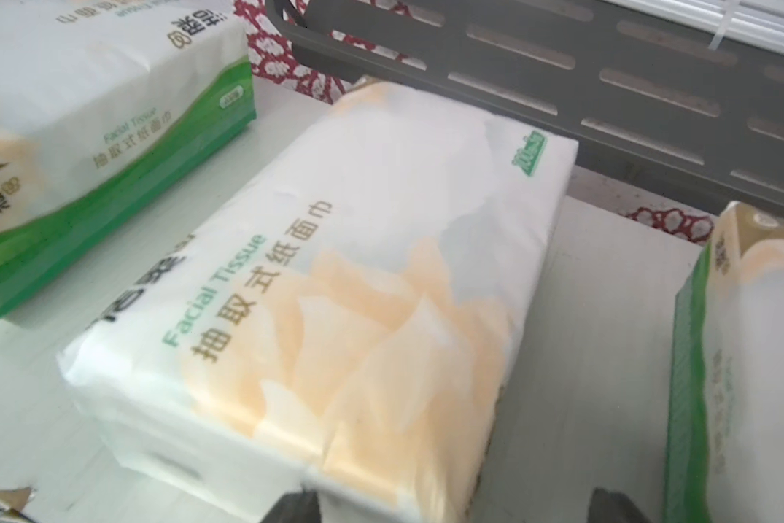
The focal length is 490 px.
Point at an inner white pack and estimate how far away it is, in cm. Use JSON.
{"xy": [305, 355], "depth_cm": 9.7}
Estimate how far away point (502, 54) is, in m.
0.32
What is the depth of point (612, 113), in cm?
30.2
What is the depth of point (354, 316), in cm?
10.4
